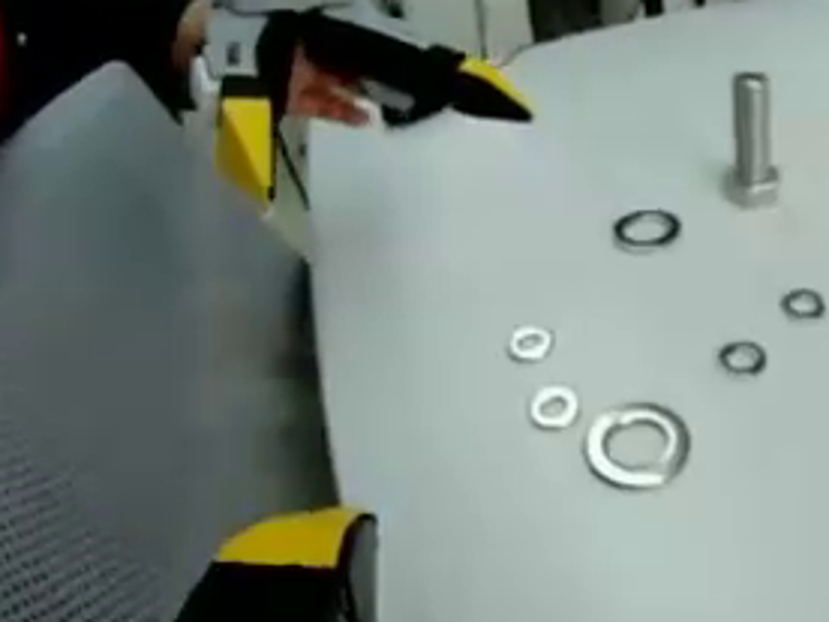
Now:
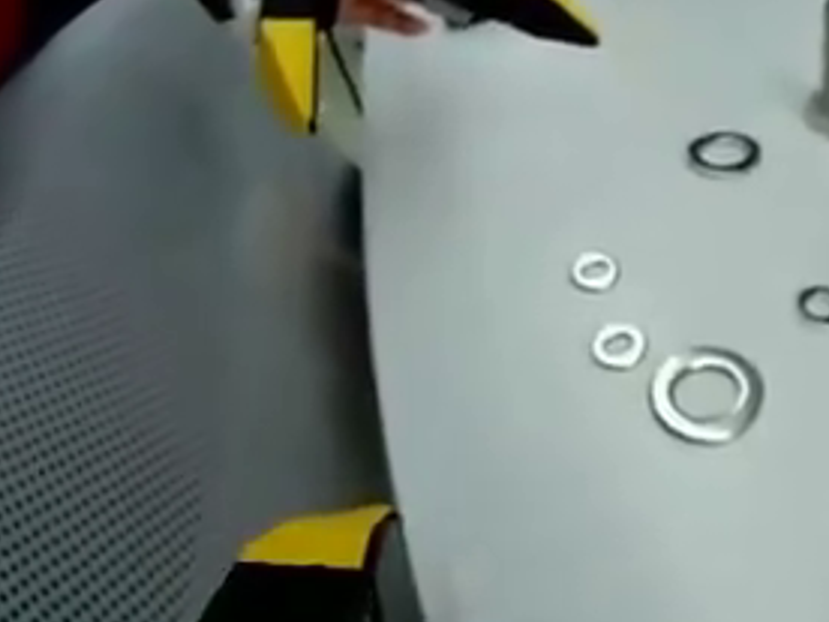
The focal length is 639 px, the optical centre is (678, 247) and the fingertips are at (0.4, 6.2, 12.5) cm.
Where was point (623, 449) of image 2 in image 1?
[561, 500]
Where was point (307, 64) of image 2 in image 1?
[265, 141]
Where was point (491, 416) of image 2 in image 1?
[437, 478]
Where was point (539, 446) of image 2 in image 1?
[483, 502]
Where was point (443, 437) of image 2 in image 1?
[394, 499]
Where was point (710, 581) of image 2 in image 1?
[650, 616]
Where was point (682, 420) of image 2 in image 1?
[615, 470]
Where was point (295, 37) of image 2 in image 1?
[254, 114]
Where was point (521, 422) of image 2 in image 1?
[465, 481]
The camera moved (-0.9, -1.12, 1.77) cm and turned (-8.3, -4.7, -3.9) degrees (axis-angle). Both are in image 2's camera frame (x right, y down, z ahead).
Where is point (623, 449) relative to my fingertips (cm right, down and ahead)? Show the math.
Match in image 1: (561, 500)
Lens distortion: too large to triangulate
Estimated depth ~ 19.2 cm
Right of the camera ~ -1.7 cm
Down from the camera ~ 6.3 cm
From the fingertips = (right, down, depth) - fingertips = (-1.7, 6.3, 19.2) - (0.4, 6.2, 12.5) = (-2.1, 0.1, 6.7) cm
Between the fingers? no
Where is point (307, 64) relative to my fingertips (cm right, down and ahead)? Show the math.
Match in image 1: (265, 141)
Lens distortion: too large to triangulate
Estimated depth ~ 19.0 cm
Right of the camera ~ -13.0 cm
Down from the camera ~ -6.4 cm
From the fingertips = (right, down, depth) - fingertips = (-13.0, -6.4, 19.0) - (0.4, 6.2, 12.5) = (-13.4, -12.6, 6.5) cm
Between the fingers? no
